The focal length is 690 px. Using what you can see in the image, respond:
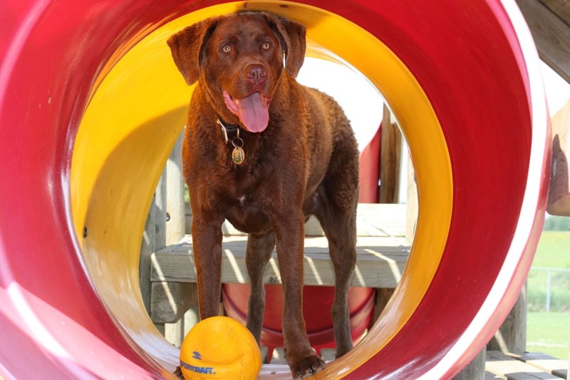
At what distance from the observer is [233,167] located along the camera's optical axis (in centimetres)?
325

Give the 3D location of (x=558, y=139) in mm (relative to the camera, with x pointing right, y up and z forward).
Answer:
(1048, 194, 2633)

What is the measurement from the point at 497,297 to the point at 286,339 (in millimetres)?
1406

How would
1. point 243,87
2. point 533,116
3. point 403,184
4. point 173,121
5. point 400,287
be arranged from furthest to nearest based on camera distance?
point 403,184
point 173,121
point 400,287
point 243,87
point 533,116

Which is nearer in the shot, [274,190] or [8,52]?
[8,52]

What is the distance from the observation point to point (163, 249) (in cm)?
538

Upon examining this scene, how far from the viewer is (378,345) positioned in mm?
2936

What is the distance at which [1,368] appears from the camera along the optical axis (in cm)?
188

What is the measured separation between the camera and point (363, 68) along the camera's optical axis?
13.9 feet

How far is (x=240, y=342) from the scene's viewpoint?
2.83 m

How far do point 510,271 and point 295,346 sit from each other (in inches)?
54.6

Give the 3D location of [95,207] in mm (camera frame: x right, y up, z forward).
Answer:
(-1129, -106, 4090)

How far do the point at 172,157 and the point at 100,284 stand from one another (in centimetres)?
197

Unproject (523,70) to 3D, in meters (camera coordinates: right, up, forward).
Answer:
(0.72, 0.36, 2.08)

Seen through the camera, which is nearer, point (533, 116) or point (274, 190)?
point (533, 116)

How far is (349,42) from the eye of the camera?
392cm

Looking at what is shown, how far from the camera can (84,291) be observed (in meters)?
2.49

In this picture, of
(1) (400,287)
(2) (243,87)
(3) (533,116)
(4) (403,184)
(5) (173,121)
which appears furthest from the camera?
(4) (403,184)

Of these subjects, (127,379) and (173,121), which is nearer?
(127,379)

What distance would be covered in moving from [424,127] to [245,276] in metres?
2.04

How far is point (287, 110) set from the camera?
11.2ft

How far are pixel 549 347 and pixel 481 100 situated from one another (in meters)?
9.87

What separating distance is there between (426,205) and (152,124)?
197cm
